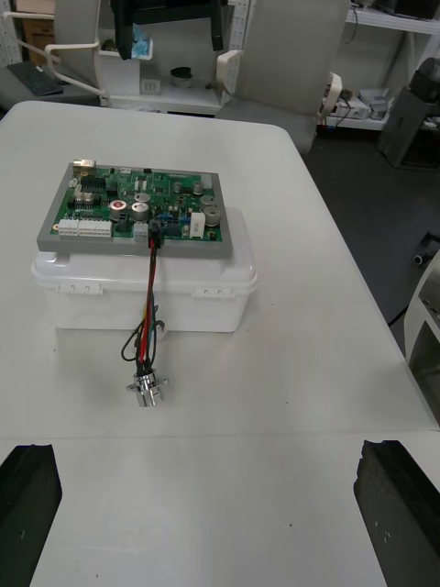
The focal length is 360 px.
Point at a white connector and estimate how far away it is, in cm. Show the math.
Position in the image: (84, 227)
Edge pixels: (78, 228), (111, 228)
Span in pixels = 111 − 78 = 33 px
True span ≈ 3.3 cm
Distance from the camera = focal length × true span ÷ span in pixels = 360 × 3.3 ÷ 33 = 36.0 cm
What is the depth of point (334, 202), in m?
2.16
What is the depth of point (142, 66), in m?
2.59
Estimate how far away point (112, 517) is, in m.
0.32
